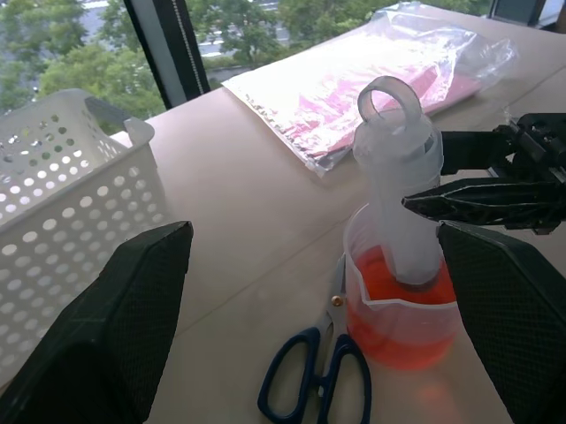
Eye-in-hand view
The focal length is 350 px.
Not the pixel distance, the real one: how far is the spot at pixel (525, 382) from the spot at pixel (406, 291), in millimetres? No need to be exact. Don't use digits. -> one hundred seventy-one millimetres
What distance separates the spot at pixel (132, 388) from the blue-handled scissors seen at (318, 375), in millimetres? No need to be exact. Don't use digits. -> two hundred eleven millimetres
What depth would a depth sensor at the camera report for the spot at pixel (370, 399), in millimetres? No need to be exact. Don't use digits. -> two hundred thirty-seven millimetres
What's the length of the vector from the spot at pixel (335, 365) to the spot at pixel (53, 200), in millimetres? No need to be exact. Don't use digits. -> two hundred twenty-five millimetres
Which lies at a shorter distance from the camera: the spot at pixel (132, 388) or the blue-handled scissors seen at (318, 375)? -> the spot at pixel (132, 388)
From where this photo was taken, how far away is the spot at pixel (233, 95), in millimetres? No need to be exact. Don't use digits. -> six hundred two millimetres
depth from camera for the spot at pixel (335, 365)
I need it in millimetres. No need to be exact. Don't use digits. -> two hundred fifty-two millimetres
Work out how far the spot at pixel (53, 200) is from the camera's viewpoint. I need it in millimetres. No need to be exact. Don't use digits. -> two hundred thirty-two millimetres
